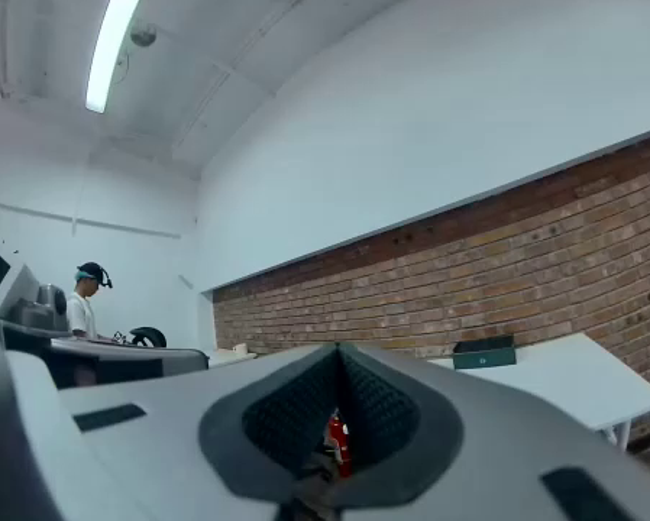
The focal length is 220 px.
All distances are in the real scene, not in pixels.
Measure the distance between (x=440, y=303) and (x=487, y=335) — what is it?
0.261 meters

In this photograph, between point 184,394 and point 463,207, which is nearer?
point 184,394

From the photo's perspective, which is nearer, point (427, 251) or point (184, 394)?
point (184, 394)

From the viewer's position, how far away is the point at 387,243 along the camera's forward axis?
1176 millimetres

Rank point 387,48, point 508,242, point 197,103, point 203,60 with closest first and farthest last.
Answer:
point 508,242
point 387,48
point 203,60
point 197,103

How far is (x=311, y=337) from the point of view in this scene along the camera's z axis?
1.490 metres

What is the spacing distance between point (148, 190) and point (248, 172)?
1.627 metres

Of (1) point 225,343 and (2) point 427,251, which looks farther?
(1) point 225,343

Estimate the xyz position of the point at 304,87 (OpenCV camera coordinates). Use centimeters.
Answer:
(-18.9, -145.8, 152.7)

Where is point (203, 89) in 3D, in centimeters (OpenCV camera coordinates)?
(-129.5, -173.7, 171.8)

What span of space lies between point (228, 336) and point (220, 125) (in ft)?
7.871

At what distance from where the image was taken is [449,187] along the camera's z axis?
844mm

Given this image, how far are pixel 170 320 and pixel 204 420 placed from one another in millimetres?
2942

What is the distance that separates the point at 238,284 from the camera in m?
2.165

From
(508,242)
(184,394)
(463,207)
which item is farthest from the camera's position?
(463,207)

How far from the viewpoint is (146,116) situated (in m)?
1.862

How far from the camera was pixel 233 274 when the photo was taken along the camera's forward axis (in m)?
1.952

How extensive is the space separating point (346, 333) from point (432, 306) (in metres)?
0.545

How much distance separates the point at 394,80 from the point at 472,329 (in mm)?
1430

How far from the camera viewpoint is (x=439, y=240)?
0.996 metres

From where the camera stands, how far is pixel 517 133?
2.107 feet

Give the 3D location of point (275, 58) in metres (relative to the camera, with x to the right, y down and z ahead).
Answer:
(-0.473, -1.800, 1.483)

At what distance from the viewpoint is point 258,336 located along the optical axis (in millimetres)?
1898
